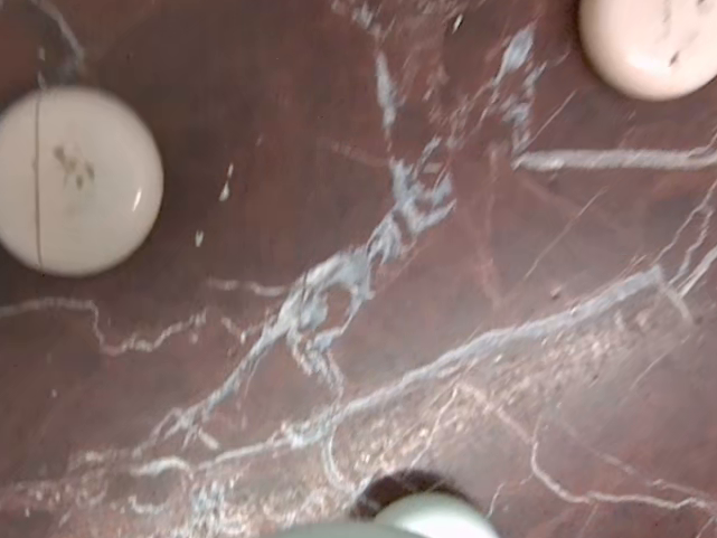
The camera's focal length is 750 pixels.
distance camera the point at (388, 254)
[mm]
Close to 239 mm.
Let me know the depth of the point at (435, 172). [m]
Roughly 0.238 m from the viewpoint.
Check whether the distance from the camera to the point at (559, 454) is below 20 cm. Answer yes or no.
no
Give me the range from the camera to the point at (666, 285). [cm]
25.4 cm.
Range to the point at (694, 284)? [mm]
That's 256 mm.
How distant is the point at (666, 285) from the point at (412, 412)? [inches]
3.7 in or so.
